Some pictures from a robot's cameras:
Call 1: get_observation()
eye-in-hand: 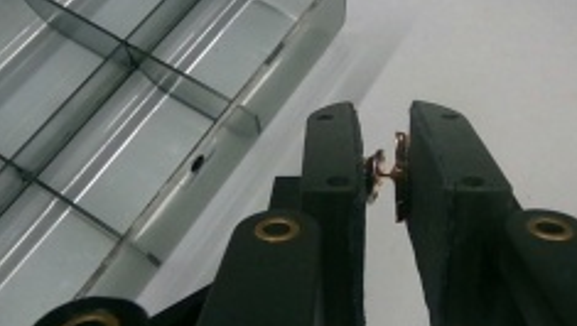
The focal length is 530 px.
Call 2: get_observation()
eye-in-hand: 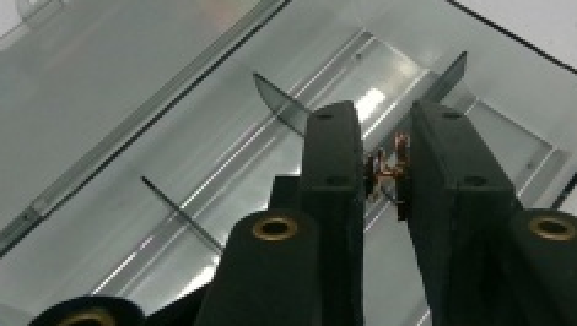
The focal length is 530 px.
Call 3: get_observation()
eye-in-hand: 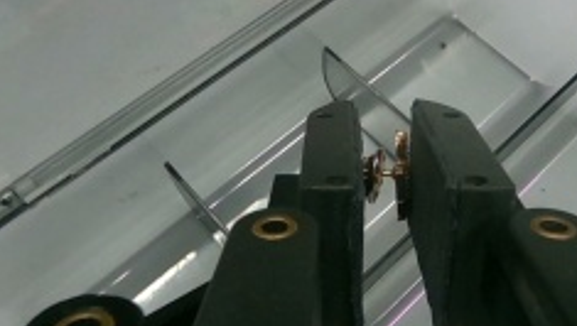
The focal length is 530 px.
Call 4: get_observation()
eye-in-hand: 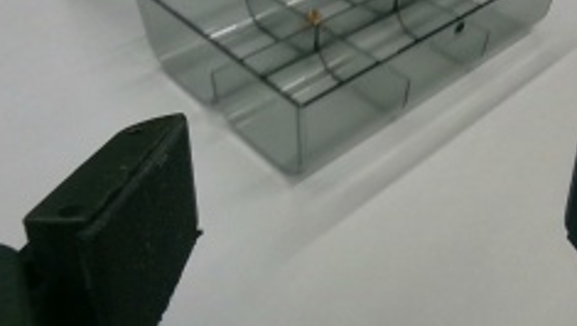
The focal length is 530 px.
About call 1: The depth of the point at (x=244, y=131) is 7.7 inches.
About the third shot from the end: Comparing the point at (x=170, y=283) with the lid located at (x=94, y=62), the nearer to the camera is the point at (x=170, y=283).
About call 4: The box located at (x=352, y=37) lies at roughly 11.6 inches from the camera.
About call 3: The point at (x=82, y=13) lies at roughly 8.2 inches from the camera.
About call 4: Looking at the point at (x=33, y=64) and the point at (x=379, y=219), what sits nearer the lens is the point at (x=379, y=219).
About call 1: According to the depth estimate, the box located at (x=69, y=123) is 8.7 inches from the camera.
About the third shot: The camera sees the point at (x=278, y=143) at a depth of 7.0 inches.
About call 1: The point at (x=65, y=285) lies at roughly 7.7 inches from the camera.
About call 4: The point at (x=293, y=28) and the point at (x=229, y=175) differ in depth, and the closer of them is the point at (x=229, y=175).
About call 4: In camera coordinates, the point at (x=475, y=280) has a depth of 7.4 inches.
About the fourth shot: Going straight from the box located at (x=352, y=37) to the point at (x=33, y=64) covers 6.8 inches.
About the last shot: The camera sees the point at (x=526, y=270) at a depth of 7.4 inches.
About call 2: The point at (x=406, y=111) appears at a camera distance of 8.8 inches.
